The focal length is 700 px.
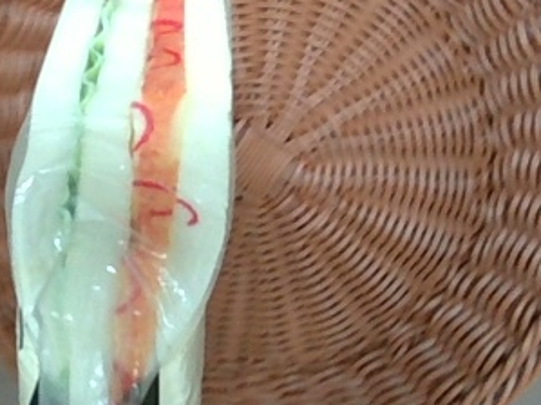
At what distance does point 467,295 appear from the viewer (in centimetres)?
34.8

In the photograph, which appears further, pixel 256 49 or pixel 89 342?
pixel 256 49

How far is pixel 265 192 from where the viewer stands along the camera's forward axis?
34.2 cm

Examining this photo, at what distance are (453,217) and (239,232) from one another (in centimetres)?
10.0

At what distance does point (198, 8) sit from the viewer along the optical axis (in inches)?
7.42

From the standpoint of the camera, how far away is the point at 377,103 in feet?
1.09

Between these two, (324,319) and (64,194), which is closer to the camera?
(64,194)

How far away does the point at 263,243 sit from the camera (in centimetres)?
34.8

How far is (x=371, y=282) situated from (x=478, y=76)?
0.11m

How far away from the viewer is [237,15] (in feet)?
1.06

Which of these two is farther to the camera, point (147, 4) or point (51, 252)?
point (147, 4)

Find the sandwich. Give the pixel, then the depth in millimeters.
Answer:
(125, 194), 155 millimeters

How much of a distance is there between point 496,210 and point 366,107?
78mm

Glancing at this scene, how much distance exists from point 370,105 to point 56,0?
0.495 feet

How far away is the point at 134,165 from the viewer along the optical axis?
16.0 cm

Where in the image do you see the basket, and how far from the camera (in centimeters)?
[406, 138], 33.8 centimeters

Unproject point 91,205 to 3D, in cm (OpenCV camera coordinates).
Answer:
(-4.0, 0.1, 15.2)

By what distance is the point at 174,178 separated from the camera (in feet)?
0.53

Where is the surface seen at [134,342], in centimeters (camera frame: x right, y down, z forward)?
(-2.7, 2.8, 14.0)
